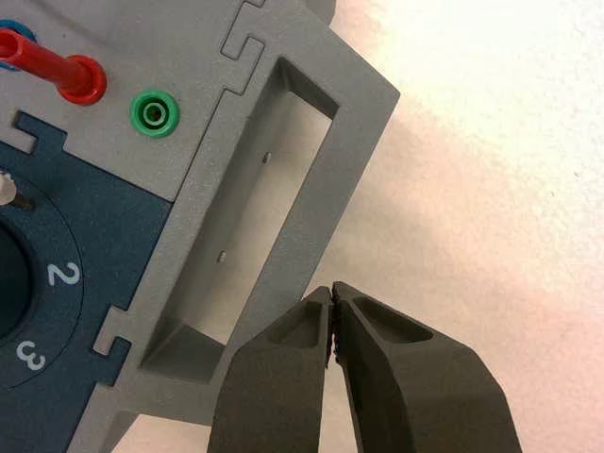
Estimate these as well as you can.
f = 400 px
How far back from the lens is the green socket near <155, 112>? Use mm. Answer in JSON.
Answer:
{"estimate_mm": 126}
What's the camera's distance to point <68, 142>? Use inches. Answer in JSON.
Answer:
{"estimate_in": 5.0}
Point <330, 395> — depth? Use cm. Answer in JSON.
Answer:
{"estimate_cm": 21.5}
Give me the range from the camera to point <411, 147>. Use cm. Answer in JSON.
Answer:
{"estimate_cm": 20.4}
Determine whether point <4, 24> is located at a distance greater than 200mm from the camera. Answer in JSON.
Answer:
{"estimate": false}
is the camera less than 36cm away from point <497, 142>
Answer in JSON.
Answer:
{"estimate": true}
